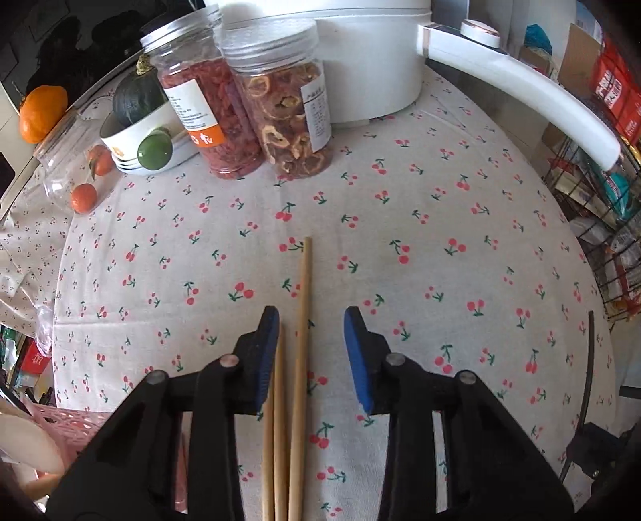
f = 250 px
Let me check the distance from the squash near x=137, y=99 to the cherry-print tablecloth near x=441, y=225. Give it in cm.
~29.9 centimeters.
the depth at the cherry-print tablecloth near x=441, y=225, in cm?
~16.0 centimeters.
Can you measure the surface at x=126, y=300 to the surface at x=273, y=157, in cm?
~17.3 centimeters.
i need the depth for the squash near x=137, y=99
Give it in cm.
~16.5 centimeters.
